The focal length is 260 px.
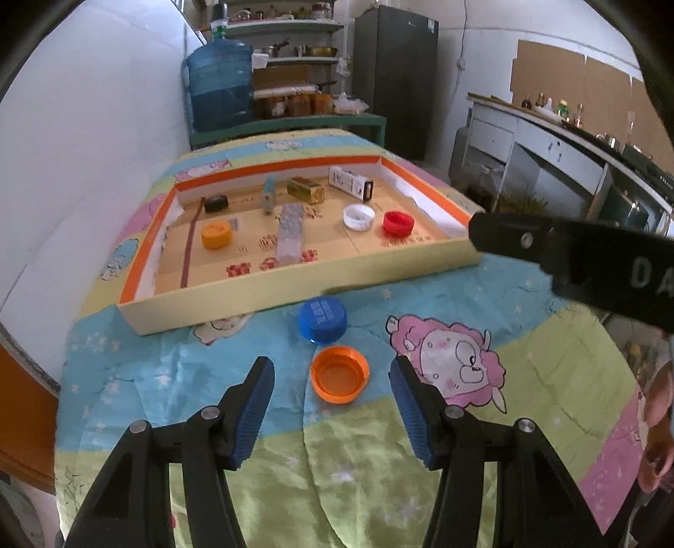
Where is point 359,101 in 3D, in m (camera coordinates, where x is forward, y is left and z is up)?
(0.908, -0.114, 0.851)

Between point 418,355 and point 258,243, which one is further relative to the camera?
point 258,243

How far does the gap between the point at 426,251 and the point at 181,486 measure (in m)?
0.21

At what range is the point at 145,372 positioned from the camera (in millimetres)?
129

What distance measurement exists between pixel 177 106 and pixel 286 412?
3.016ft

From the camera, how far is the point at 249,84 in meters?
0.72

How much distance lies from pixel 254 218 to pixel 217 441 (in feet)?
0.73

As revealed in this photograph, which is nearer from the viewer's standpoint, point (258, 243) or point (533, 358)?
point (533, 358)

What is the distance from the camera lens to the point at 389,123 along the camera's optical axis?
5.703ft

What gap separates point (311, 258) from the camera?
0.21 metres

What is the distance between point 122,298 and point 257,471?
5.42 inches

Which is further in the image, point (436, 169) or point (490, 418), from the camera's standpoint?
point (436, 169)

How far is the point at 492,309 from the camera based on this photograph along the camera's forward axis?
17.8 cm

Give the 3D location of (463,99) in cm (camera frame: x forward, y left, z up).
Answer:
(147.1, -106.0, 159.3)

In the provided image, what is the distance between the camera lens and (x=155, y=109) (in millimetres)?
377

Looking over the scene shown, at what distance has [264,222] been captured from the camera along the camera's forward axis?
0.24 m

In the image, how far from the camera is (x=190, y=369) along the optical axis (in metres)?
0.13
